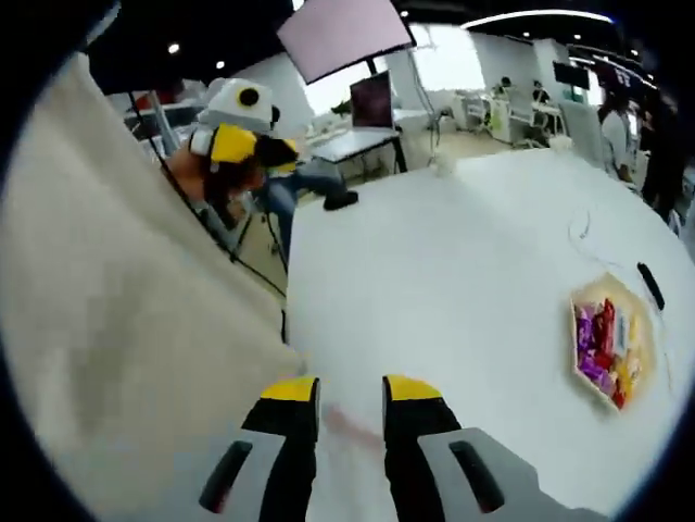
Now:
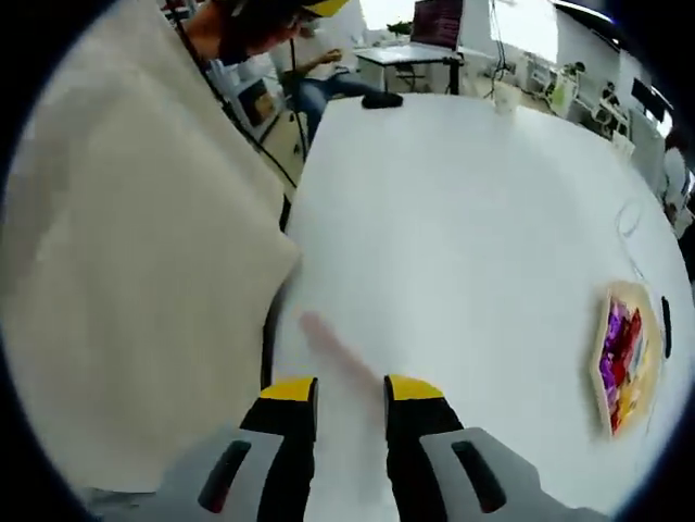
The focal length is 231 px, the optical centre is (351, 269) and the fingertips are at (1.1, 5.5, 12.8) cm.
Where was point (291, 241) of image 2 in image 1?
[293, 349]
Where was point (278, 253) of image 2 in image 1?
[283, 363]
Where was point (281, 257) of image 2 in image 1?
[286, 365]
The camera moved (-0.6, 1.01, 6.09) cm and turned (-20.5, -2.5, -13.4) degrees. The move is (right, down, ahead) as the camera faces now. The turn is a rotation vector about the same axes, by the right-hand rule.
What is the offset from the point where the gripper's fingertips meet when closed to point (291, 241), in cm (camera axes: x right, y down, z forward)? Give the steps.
Match in image 1: (293, 349)
Lens distortion: too large to triangulate
Estimated depth ≈ 26.0 cm
Right of the camera ≈ -6.9 cm
Down from the camera ≈ -3.2 cm
From the fingertips = (right, down, depth) - fingertips = (-6.9, -3.2, 26.0) - (1.1, 5.5, 12.8) = (-8.0, -8.7, 13.2) cm
Between the fingers? no
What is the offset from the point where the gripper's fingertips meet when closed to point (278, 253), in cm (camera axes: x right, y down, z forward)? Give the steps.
Match in image 1: (283, 363)
Lens distortion: too large to triangulate
Estimated depth ≈ 22.4 cm
Right of the camera ≈ -7.3 cm
Down from the camera ≈ -1.6 cm
From the fingertips = (right, down, depth) - fingertips = (-7.3, -1.6, 22.4) - (1.1, 5.5, 12.8) = (-8.4, -7.1, 9.6) cm
Between the fingers? no
